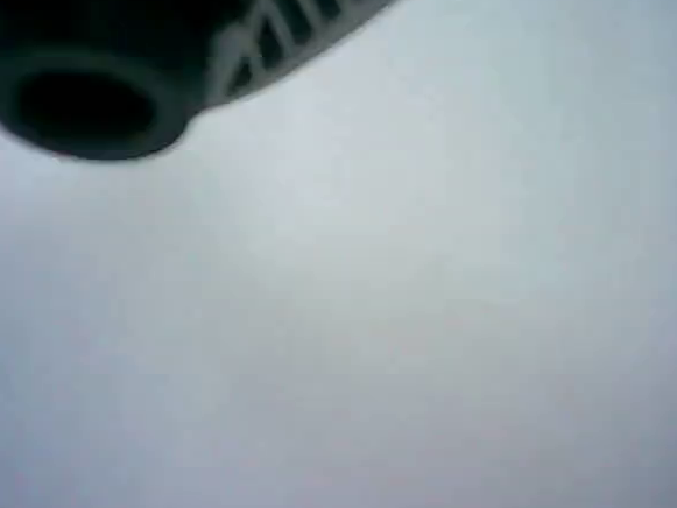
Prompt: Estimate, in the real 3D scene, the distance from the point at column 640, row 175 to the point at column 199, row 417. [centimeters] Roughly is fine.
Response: Approximately 16 centimeters

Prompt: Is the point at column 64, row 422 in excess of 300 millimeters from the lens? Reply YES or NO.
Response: NO

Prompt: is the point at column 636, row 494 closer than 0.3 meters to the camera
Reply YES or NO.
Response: YES

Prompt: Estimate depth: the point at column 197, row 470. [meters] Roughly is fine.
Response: Approximately 0.19 meters

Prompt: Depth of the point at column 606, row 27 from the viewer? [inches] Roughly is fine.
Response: Approximately 6 inches

